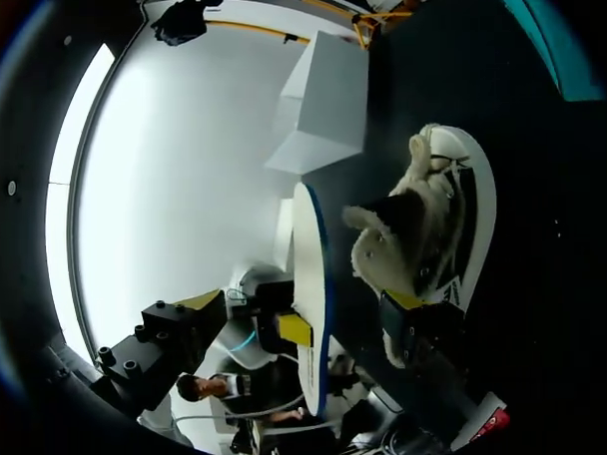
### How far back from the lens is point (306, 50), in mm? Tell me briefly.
Seen from the camera, point (306, 50) lies at a depth of 410 mm.

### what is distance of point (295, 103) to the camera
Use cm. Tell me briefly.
Measured from the camera, point (295, 103) is 69.1 cm away.

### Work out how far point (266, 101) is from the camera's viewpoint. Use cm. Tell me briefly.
The z-distance from the camera to point (266, 101) is 140.6 cm.

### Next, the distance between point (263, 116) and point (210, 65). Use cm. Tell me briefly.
The actual distance between point (263, 116) and point (210, 65) is close to 69.5 cm.

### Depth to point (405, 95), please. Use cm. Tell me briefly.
Point (405, 95) appears at a camera distance of 27.0 cm.

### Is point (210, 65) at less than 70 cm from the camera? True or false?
False.

